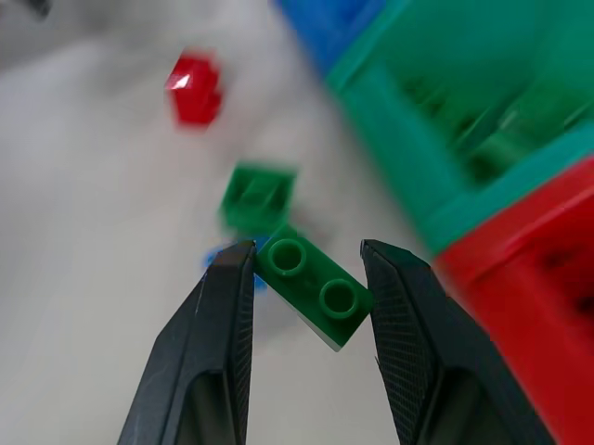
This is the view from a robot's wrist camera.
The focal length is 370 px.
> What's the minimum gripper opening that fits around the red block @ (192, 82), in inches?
about 1.2 in
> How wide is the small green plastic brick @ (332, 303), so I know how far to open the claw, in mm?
about 15 mm
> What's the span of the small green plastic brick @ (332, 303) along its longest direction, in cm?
about 3.1 cm
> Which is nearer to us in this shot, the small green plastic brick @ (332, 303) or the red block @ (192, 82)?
the small green plastic brick
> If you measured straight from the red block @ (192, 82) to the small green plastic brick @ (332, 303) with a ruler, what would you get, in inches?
about 6.6 in
